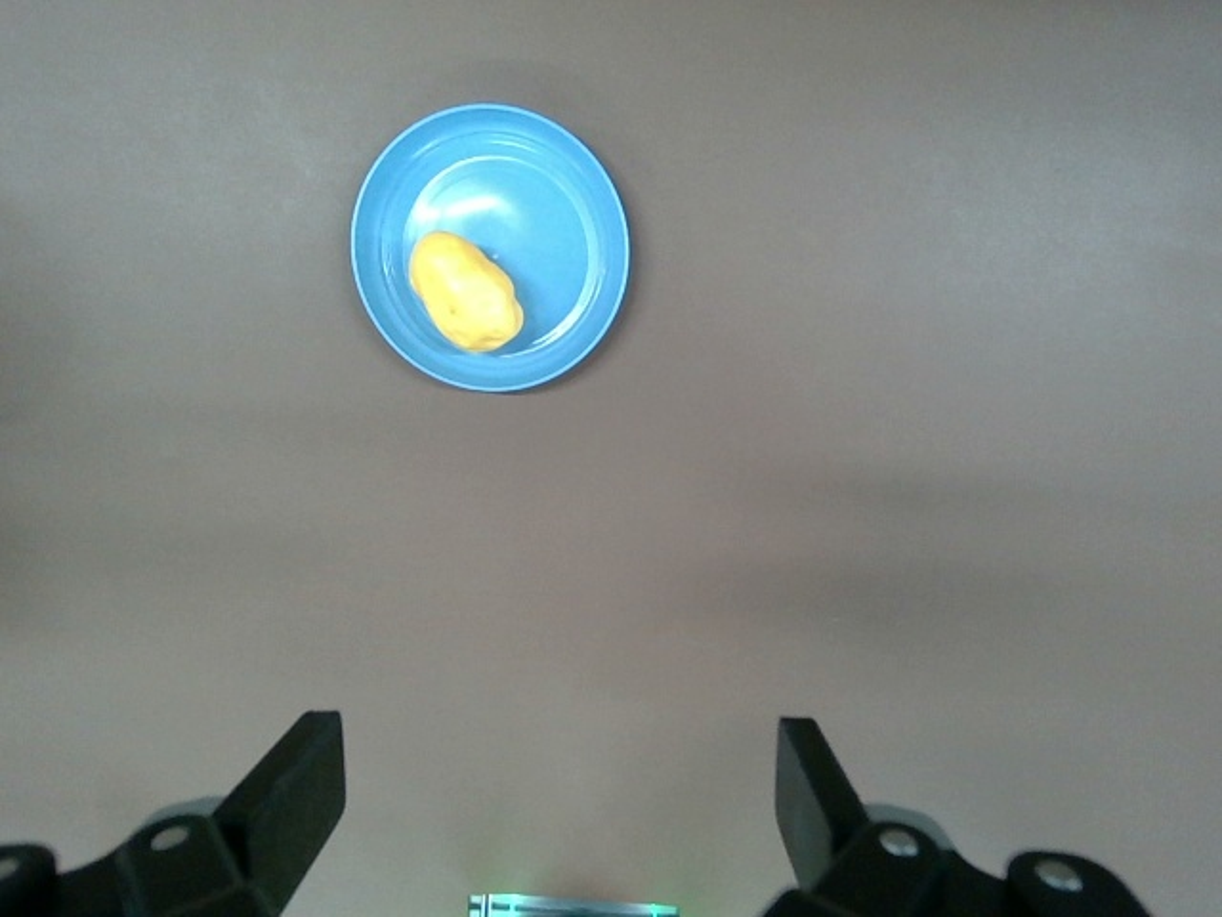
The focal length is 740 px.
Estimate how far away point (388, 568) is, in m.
0.606
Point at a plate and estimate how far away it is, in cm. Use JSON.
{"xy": [568, 222], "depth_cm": 54.1}
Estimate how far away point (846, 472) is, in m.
0.590
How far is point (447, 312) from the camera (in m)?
0.512
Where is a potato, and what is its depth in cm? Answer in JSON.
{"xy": [466, 291], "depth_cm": 50.6}
